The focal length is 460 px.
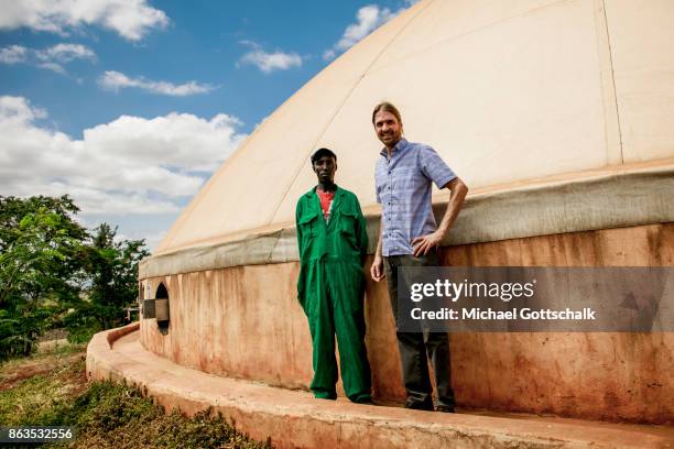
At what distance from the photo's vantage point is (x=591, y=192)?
2359mm

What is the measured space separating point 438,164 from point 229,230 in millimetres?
2547

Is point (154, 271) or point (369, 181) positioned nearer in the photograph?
point (369, 181)

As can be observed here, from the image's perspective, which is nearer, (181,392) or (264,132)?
(181,392)

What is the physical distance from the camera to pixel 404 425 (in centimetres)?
217

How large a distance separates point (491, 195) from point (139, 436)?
2.86 m

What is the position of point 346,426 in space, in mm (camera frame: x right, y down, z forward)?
(48, 1039, 2350)

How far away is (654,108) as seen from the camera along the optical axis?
2.58 m

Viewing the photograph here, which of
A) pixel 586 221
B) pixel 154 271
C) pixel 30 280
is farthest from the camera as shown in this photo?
pixel 30 280

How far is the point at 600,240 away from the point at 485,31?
228cm

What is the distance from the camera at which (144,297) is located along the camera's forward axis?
229 inches

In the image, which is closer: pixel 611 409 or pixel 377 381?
pixel 611 409

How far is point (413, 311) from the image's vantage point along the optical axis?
8.24 feet

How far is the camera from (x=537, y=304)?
98.0 inches

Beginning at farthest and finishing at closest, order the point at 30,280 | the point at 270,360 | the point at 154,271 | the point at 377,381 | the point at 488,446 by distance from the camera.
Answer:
the point at 30,280, the point at 154,271, the point at 270,360, the point at 377,381, the point at 488,446

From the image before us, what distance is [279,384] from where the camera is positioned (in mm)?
3434

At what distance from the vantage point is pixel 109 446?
322 cm

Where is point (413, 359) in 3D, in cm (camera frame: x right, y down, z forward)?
(41, 73, 247)

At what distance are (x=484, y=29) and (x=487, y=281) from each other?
7.81ft

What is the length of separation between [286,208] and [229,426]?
1.75 m

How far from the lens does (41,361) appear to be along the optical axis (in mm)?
8078

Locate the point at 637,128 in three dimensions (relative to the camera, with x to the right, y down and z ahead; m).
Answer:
(1.69, -0.54, 2.57)

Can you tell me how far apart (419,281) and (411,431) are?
762mm
